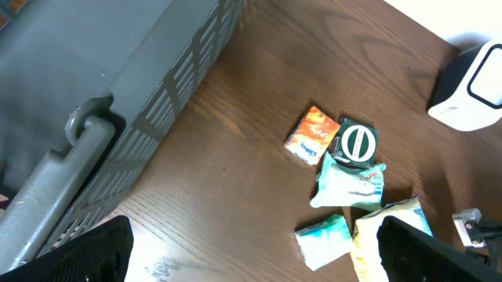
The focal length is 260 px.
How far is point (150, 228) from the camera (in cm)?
34.6
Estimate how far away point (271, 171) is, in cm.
38.4
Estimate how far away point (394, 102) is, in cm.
43.5
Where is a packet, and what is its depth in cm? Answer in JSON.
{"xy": [351, 186], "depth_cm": 36.5}
